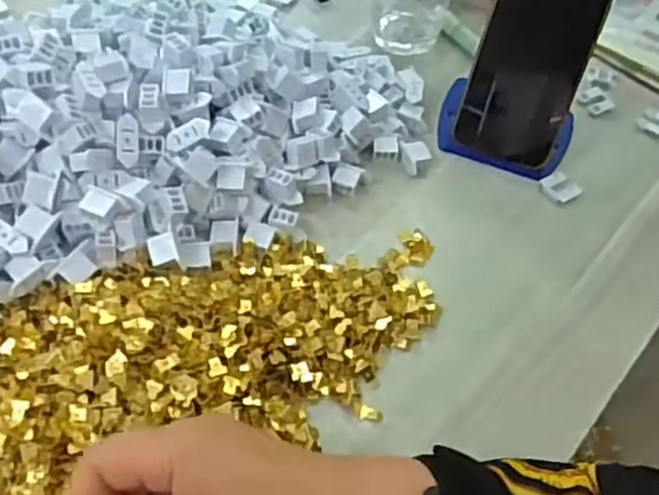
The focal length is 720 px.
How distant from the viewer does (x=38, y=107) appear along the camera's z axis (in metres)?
0.464

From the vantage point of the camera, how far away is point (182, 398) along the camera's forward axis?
40.4 centimetres

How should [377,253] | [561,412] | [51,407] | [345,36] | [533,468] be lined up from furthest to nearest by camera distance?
[345,36] > [377,253] > [561,412] > [51,407] > [533,468]

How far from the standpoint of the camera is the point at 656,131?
23.51 inches

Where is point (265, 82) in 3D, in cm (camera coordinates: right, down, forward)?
(-4.6, -11.9, 53.0)

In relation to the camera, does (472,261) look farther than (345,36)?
No

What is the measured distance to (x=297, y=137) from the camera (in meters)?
0.517

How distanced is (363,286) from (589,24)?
0.241m

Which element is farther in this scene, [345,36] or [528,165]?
[345,36]

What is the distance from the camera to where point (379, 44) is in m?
0.648

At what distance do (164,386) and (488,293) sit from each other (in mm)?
224

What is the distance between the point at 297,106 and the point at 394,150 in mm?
81

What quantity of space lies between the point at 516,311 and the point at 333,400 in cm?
14.3

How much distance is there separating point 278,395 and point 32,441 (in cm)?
13.5

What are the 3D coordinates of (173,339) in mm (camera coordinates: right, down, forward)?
(-90, 54, 416)

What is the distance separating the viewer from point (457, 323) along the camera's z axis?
47.1 centimetres

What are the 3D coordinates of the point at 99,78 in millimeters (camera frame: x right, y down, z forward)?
(-148, -109, 474)

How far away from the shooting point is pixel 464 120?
0.555m

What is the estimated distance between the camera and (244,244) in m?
0.481

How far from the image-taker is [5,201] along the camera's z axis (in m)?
0.459

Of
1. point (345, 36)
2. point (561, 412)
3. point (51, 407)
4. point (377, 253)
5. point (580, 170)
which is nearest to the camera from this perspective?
point (51, 407)

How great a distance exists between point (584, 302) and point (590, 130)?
0.178m

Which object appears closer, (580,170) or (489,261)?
(489,261)
